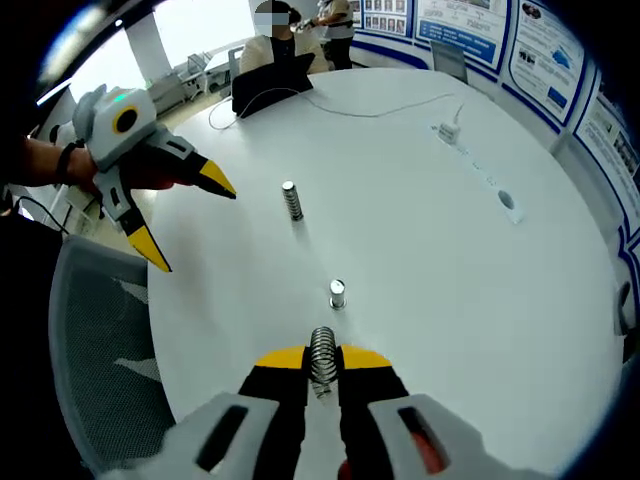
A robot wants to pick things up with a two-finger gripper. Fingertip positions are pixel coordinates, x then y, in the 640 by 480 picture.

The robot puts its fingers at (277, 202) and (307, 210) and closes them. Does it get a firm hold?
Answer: Yes

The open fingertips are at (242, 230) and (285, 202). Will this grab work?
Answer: No

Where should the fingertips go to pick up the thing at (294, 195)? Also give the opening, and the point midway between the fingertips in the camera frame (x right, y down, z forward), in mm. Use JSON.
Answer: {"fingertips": [[278, 201], [310, 206]], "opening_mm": 40, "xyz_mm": [-35, -51, 237]}

